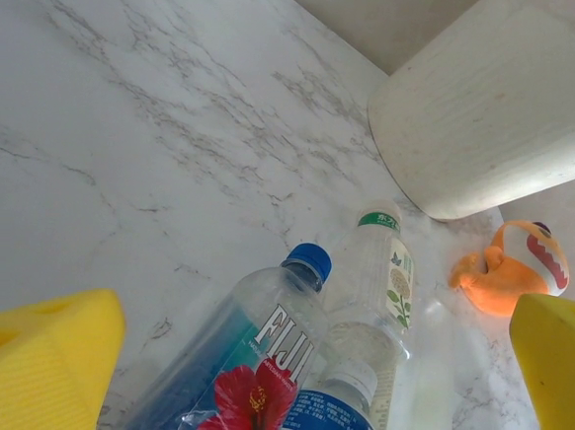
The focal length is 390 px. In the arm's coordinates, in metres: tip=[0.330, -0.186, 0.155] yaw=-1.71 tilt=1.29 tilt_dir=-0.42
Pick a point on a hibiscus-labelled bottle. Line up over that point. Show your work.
Hibiscus-labelled bottle: pixel (236, 378)
Going straight down, the gripper lands at: (101, 390)
Error right in the image ≈ 0.039 m
Error up in the image ≈ 0.004 m
Image right, in the arm's axes = (cos(yaw), sin(yaw)) = (cos(-1.71), sin(-1.71)) = (-0.139, -0.990)
Image up, in the arm's axes = (-sin(yaw), cos(yaw)) = (0.990, -0.139)
Move = error right × image right + error up × image up = 0.039 × (-0.139, -0.990) + 0.004 × (0.990, -0.139) = (-0.001, -0.039) m
New position = tip + move = (0.330, -0.186) + (-0.001, -0.039) = (0.329, -0.225) m
Distance to move = √((-0.001)² + (-0.039)²) = 0.039 m
Lined up to begin with (within 0.02 m)? 0.039 ≥ 0.02, so no
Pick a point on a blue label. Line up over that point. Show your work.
Blue label: pixel (317, 410)
Going straight down, the gripper lands at: (101, 390)
Error right in the image ≈ 0.090 m
Error up in the image ≈ -0.003 m
Image right, in the arm's axes = (cos(yaw), sin(yaw)) = (cos(-1.71), sin(-1.71)) = (-0.139, -0.990)
Image up, in the arm's axes = (-sin(yaw), cos(yaw)) = (0.990, -0.139)
Move = error right × image right + error up × image up = 0.090 × (-0.139, -0.990) + (-0.003) × (0.990, -0.139) = (-0.015, -0.089) m
New position = tip + move = (0.330, -0.186) + (-0.015, -0.089) = (0.315, -0.275) m
Distance to move = √((-0.015)² + (-0.089)²) = 0.090 m
Lined up to begin with (within 0.02 m)? 0.090 ≥ 0.02, so no
